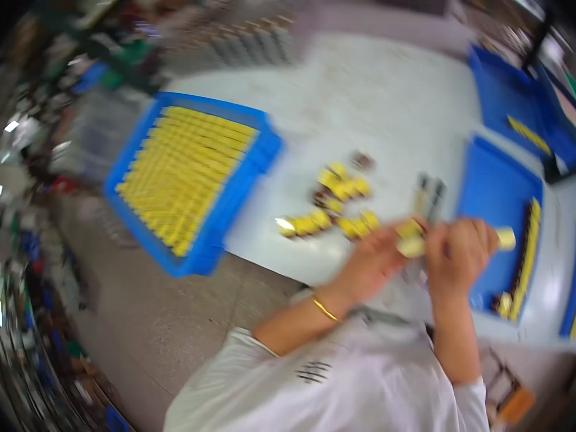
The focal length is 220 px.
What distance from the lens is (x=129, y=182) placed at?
0.498 m

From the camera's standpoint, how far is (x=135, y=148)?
512mm

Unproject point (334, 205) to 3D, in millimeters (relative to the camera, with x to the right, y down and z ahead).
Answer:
(75, -17, 350)

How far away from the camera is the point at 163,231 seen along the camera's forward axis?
16.55 inches

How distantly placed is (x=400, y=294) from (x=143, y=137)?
2.400ft

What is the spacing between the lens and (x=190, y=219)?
41.3 centimetres

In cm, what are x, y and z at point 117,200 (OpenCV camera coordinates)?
(-47.8, -4.9, 48.6)

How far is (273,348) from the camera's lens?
297mm

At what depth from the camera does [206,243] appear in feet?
1.229

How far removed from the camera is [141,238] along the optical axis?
0.408m

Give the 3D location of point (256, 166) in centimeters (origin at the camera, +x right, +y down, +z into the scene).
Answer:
(-5.7, -9.1, 39.9)

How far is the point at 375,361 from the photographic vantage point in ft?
0.682

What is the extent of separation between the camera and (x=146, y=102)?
19.98 inches
